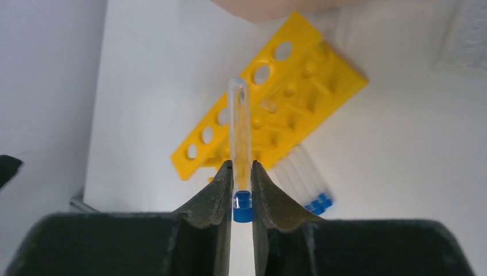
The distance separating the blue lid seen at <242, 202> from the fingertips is 1.1 inches.
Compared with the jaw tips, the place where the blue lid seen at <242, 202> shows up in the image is lower.
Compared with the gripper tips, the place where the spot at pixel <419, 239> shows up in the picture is lower.
